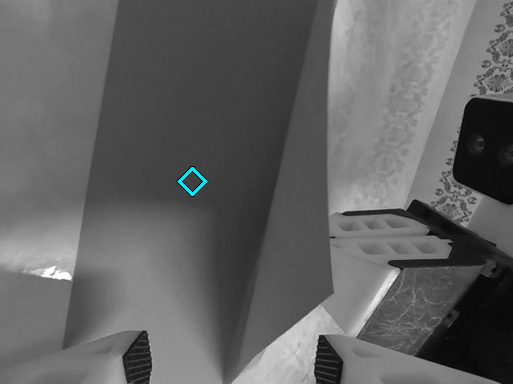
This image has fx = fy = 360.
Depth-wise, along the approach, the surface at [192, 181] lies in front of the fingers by 1.4 inches.
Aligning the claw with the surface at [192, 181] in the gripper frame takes 0.5 inches left and 1.3 inches up.
